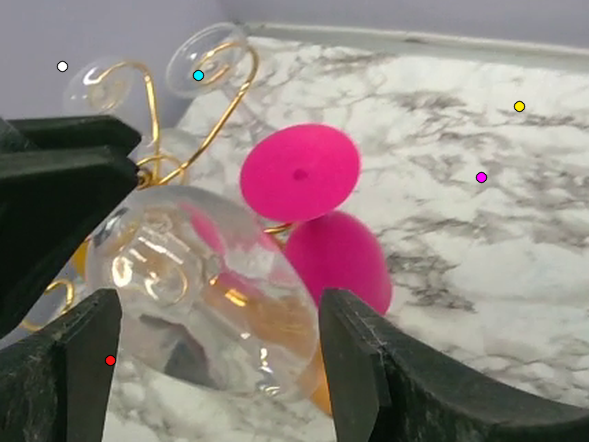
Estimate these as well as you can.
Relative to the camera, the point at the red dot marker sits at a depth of 13.4 cm.
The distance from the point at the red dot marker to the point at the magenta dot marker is 59.2 cm.
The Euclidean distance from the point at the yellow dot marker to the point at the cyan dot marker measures 45.0 cm.
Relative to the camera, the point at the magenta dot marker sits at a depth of 65.6 cm.
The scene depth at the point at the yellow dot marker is 68.7 cm.
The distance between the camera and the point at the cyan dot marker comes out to 39.8 cm.
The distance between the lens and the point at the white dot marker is 74.5 cm.
